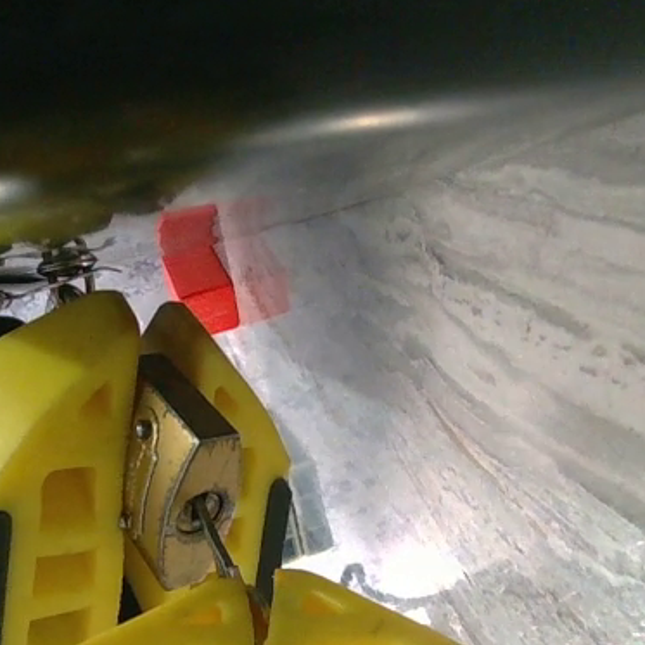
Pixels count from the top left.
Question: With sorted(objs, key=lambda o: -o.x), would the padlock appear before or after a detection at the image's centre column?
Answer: after

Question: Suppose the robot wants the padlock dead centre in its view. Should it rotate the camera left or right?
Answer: left

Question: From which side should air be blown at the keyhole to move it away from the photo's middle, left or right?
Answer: right

